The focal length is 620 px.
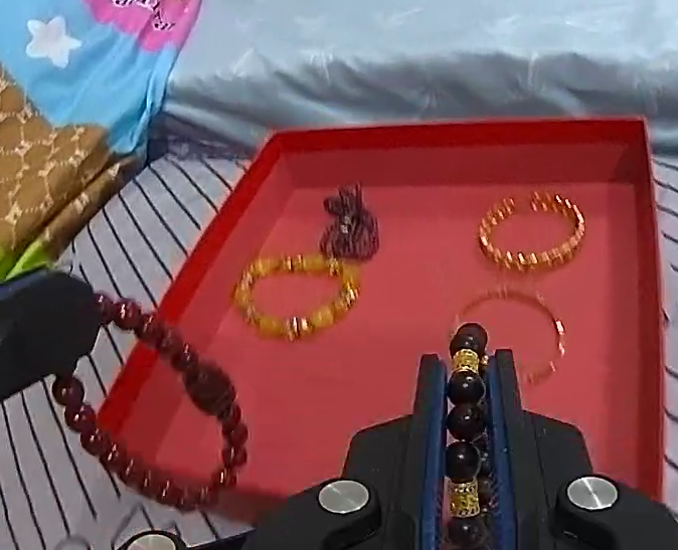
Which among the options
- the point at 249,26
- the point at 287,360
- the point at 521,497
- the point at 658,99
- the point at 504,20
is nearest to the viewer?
the point at 521,497

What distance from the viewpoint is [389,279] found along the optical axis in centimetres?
35.0

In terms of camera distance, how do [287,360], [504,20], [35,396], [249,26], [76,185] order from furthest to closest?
[249,26] > [76,185] > [504,20] > [35,396] > [287,360]

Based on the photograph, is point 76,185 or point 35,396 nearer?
point 35,396

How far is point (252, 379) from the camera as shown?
0.327 m

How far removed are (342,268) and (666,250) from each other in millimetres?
181

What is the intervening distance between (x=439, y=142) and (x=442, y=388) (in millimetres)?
281

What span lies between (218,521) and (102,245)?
0.869 ft

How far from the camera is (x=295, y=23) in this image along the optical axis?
57.0 centimetres

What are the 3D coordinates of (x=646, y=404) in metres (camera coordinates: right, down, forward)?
(0.125, 0.056, 0.233)

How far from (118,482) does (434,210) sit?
0.800ft

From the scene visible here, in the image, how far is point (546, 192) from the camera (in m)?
0.351

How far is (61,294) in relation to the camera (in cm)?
11.8

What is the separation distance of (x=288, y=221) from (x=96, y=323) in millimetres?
292

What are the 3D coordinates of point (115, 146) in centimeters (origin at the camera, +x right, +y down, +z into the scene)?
(-21.4, -11.4, 55.2)

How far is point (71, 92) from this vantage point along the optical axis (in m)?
0.557

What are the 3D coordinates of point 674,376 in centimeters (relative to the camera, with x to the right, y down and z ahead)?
(14.9, 4.9, 25.1)

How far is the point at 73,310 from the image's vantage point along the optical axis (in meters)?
0.120

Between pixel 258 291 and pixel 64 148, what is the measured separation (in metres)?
0.267

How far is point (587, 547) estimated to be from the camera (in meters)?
0.072

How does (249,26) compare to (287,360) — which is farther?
(249,26)

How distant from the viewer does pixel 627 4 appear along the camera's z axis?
44.6 cm

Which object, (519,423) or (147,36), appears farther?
(147,36)
